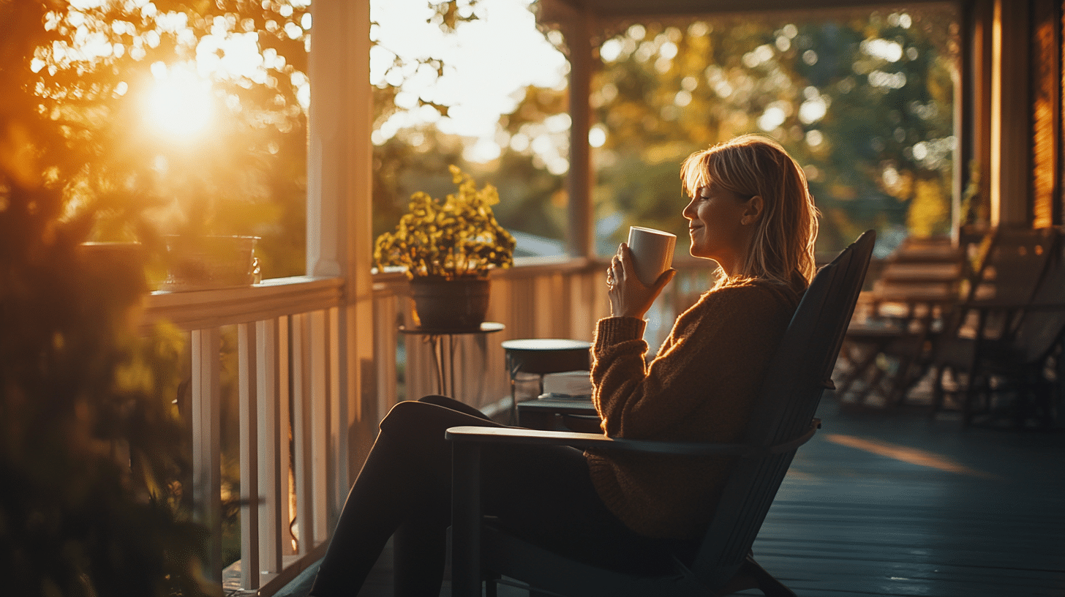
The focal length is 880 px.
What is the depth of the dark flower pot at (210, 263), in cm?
179.6
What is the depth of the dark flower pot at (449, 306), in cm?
303.3
